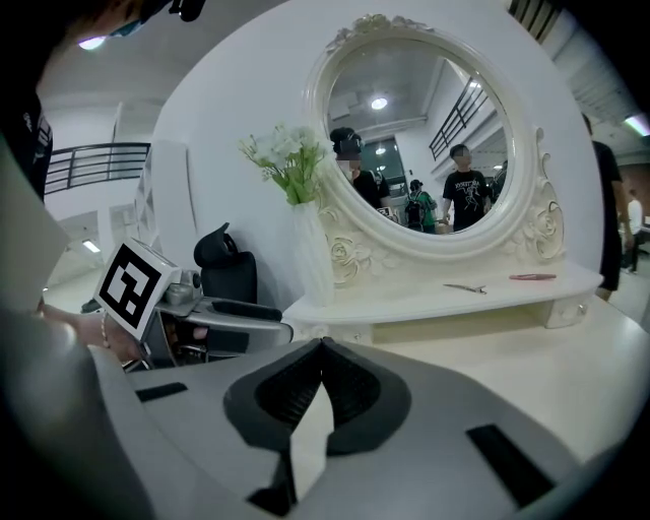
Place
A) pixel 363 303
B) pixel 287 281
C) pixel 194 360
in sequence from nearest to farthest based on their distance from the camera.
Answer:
1. pixel 194 360
2. pixel 363 303
3. pixel 287 281

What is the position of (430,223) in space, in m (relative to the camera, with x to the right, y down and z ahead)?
(0.236, -0.088, 0.302)

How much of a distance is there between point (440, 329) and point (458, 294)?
9.5 centimetres

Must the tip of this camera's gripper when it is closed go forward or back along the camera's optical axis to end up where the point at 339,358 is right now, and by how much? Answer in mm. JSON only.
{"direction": "back", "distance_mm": 26}

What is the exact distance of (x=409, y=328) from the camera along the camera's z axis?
0.299 m

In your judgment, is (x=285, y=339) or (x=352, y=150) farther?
(x=352, y=150)

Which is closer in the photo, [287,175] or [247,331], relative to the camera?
[247,331]

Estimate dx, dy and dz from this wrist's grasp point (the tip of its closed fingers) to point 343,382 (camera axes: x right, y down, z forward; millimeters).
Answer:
(18, 16, -31)

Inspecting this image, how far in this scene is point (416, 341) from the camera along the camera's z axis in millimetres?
259

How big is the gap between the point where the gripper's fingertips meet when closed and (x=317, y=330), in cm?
13.6

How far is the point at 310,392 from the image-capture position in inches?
3.28

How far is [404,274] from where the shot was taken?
321 millimetres

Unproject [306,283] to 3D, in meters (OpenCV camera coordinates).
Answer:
(-0.038, 0.042, 0.302)

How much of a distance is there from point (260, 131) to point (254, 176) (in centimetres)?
17.6

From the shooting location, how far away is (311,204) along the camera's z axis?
0.924 ft

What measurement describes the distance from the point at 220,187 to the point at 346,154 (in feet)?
2.148

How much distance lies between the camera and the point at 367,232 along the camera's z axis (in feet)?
1.056

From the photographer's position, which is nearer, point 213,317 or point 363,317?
point 213,317

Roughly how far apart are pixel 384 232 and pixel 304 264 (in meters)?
0.176

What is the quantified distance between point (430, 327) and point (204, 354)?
382mm

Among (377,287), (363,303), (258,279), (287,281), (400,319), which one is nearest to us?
(400,319)

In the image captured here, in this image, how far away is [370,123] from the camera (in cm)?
29.0

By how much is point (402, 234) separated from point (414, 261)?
0.225ft

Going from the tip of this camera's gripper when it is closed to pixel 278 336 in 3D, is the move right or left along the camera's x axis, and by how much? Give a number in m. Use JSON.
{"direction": "left", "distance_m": 0.035}

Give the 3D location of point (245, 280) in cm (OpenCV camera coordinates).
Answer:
(-28.7, 6.4, 51.2)

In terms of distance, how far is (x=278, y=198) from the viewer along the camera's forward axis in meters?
0.502

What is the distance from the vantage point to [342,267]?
360mm
